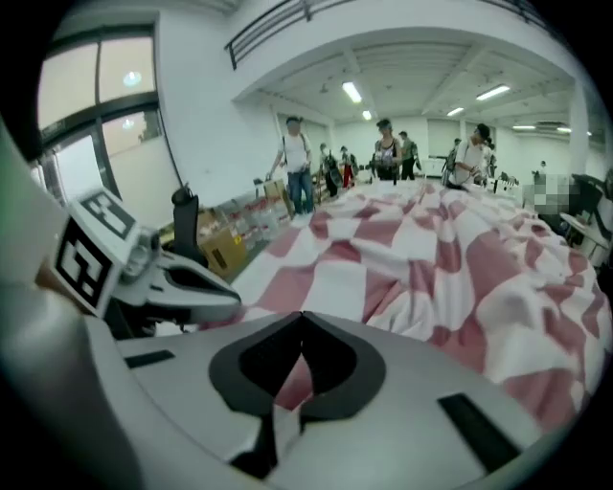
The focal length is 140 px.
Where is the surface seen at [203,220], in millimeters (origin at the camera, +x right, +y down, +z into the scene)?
(-1314, -277, 1647)

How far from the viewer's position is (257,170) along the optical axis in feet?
8.649

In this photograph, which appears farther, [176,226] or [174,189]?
[174,189]

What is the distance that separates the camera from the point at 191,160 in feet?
5.341

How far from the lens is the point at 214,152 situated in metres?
1.883

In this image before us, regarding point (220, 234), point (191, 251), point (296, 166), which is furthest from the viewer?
point (296, 166)

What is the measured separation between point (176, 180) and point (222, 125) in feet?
3.887

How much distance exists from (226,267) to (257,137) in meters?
2.603

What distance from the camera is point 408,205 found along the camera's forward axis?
365 millimetres

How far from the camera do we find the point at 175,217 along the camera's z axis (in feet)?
3.890

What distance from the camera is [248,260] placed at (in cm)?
178.6

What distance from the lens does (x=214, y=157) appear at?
190.3cm

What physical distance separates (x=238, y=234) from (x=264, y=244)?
472mm

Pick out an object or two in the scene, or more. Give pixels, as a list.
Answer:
- tablecloth [286, 383]

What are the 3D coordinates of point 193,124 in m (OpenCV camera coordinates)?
(-1.655, -1.749, 1.476)

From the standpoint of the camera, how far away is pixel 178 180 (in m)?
1.698

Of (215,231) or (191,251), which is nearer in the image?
(191,251)

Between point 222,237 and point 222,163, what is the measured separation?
143.6 cm
